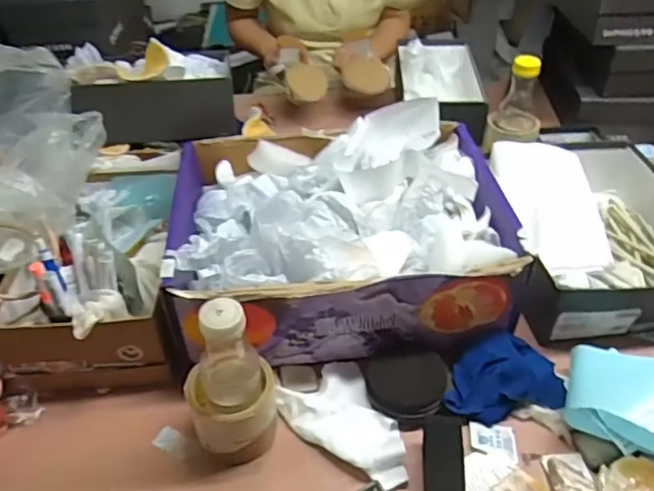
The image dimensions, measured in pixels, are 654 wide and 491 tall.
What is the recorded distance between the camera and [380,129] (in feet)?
2.556

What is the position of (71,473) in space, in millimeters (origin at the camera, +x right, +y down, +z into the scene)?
(-264, 235, 607)

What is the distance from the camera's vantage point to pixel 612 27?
3.055ft

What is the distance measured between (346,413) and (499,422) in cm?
16.9

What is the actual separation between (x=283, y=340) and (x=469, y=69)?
2.689 feet

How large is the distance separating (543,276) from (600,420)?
0.544 ft

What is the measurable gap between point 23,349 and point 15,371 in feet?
0.099

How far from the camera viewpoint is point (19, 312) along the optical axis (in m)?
0.705

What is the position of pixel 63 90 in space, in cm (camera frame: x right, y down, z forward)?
(-35.3, -20.8, 79.1)

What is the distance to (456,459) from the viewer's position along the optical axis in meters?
0.556

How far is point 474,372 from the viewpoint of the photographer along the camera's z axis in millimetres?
649

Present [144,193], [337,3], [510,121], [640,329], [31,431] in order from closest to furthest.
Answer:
[31,431] → [640,329] → [144,193] → [510,121] → [337,3]

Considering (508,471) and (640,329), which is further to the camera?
(640,329)

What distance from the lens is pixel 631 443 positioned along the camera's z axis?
0.599m

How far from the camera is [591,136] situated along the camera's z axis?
3.302 feet

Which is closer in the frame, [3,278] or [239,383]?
[239,383]

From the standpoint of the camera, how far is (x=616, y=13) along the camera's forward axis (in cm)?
91.8

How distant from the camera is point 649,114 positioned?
1.007 meters

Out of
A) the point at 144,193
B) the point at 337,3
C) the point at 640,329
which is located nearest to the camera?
the point at 640,329

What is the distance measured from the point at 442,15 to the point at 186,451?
2.581 m

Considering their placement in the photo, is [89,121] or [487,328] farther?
[89,121]

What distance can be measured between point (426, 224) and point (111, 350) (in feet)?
1.291

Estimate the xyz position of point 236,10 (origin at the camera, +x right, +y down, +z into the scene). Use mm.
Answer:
(-206, -531, 1328)
